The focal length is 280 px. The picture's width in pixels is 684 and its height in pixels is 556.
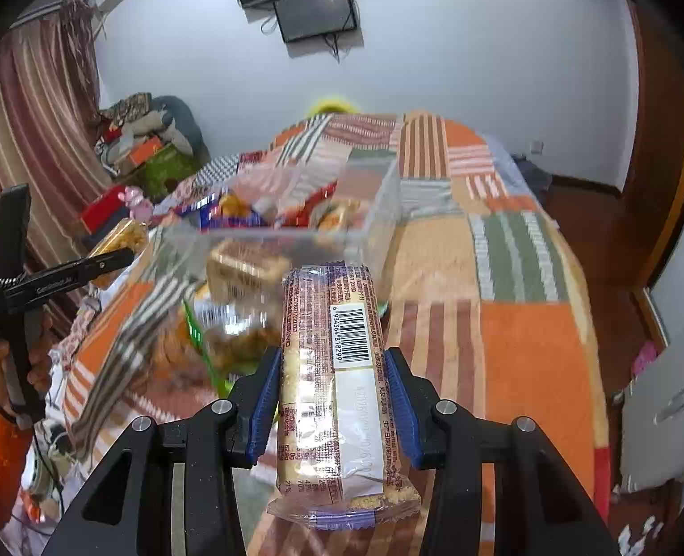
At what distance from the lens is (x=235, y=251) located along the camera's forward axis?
230 mm

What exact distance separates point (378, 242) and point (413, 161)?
0.44 m

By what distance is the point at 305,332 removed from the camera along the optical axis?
11.1 cm

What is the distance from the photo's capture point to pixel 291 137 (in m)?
0.68

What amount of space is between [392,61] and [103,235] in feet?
5.33

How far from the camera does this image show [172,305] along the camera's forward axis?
11.73 inches

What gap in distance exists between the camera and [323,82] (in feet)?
4.09

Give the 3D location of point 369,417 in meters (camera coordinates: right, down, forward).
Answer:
(0.010, 0.048, 0.086)

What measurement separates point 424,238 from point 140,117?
6.495 ft

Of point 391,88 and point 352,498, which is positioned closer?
point 352,498

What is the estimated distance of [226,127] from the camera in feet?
4.84

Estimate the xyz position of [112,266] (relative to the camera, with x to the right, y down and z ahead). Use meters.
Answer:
(-0.205, -0.013, 0.184)

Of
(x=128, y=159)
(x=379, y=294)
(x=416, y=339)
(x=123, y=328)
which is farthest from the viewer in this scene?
(x=128, y=159)

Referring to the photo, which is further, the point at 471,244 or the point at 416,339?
the point at 471,244

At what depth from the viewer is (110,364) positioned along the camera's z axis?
0.23m

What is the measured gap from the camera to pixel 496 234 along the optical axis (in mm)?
253

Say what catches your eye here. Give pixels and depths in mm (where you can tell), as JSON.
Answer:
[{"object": "white cabinet", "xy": [660, 412]}, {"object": "long purple-edged biscuit pack", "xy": [334, 393], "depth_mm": 93}]

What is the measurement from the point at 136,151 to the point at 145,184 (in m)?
0.23
